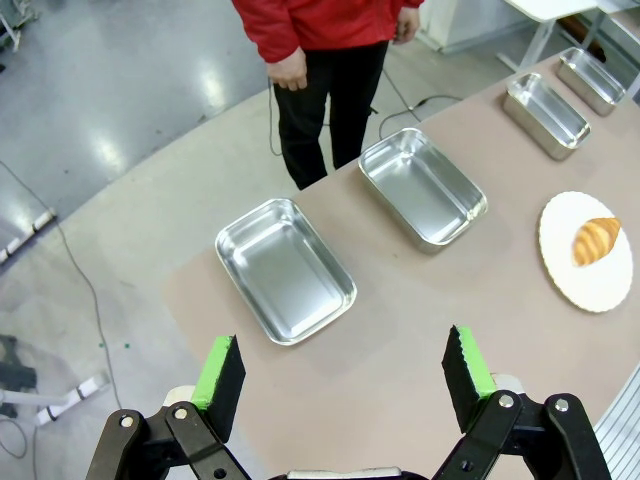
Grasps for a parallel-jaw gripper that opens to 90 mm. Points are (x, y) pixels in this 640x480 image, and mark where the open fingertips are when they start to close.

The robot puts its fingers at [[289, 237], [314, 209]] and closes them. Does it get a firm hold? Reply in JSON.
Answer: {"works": true}

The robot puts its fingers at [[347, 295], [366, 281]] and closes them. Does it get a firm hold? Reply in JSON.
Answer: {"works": false, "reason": "off_balance"}

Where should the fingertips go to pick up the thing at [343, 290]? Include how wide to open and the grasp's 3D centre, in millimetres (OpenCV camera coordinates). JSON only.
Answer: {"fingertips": [[305, 247], [323, 233]], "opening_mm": 32, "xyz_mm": [-7, -7, 507]}

